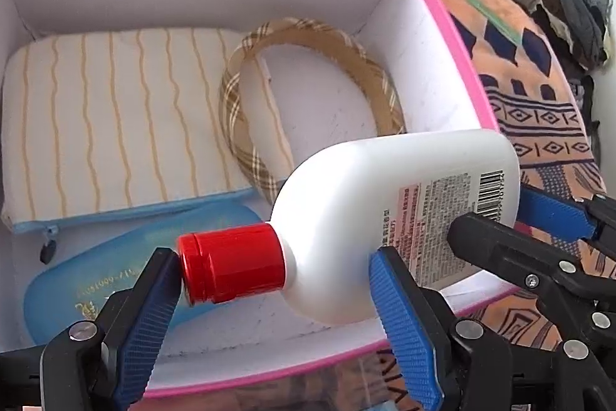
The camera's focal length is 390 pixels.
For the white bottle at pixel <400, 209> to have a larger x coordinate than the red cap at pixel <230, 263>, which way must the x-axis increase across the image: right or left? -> right
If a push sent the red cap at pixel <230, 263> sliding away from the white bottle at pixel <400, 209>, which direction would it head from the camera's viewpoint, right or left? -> left
